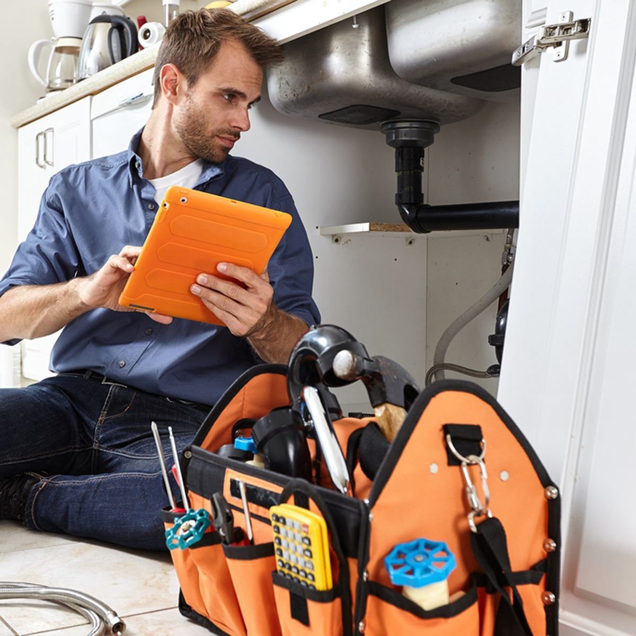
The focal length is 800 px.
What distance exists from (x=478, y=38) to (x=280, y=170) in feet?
1.95

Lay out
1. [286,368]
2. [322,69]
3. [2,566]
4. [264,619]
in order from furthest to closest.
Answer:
[322,69]
[2,566]
[286,368]
[264,619]

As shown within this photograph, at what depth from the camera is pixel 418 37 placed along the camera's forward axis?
1.41 m

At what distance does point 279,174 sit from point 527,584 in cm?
122

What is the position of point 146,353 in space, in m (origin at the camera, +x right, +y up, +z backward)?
(-0.32, -0.07, -1.50)

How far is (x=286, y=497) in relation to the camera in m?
0.72

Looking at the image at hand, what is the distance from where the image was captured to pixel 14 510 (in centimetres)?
138

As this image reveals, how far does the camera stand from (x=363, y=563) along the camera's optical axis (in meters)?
0.67

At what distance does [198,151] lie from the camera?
158 cm

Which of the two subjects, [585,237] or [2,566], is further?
[2,566]

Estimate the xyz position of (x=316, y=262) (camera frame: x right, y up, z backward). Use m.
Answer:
(0.00, 0.13, -1.82)

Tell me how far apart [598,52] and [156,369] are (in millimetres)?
934

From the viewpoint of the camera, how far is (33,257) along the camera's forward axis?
1.58 meters

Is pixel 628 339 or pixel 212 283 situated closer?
pixel 628 339

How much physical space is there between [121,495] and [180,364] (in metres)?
0.30

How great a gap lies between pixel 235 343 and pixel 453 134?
2.65ft

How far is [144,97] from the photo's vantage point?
1894mm

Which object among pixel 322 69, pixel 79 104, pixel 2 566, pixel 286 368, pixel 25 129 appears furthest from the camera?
pixel 25 129

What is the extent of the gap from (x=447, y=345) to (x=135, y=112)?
95 centimetres

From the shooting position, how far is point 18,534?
1.34 metres

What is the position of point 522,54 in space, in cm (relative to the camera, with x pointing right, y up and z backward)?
(26, 34, -103)

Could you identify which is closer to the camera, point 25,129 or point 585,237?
point 585,237

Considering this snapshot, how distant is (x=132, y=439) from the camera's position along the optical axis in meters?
1.43
